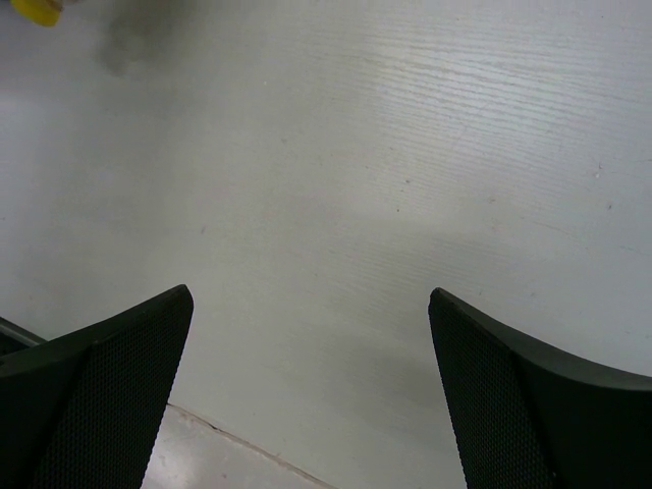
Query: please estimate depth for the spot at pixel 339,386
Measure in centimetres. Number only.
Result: 36.4
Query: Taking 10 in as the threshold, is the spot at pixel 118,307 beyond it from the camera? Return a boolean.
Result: True
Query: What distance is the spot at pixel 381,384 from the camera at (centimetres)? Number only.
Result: 35.0
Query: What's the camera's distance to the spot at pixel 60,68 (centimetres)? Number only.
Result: 43.4
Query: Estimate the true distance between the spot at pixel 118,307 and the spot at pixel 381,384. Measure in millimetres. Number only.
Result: 304
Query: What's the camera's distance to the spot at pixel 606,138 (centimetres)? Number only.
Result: 27.2
